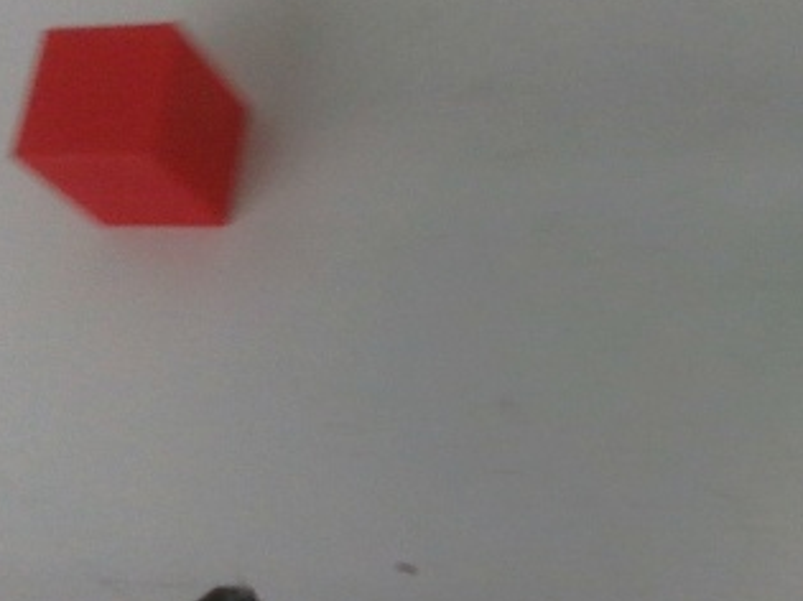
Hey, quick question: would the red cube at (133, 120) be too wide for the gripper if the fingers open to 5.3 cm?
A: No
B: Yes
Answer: B
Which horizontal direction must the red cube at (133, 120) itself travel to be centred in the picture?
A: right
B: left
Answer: A
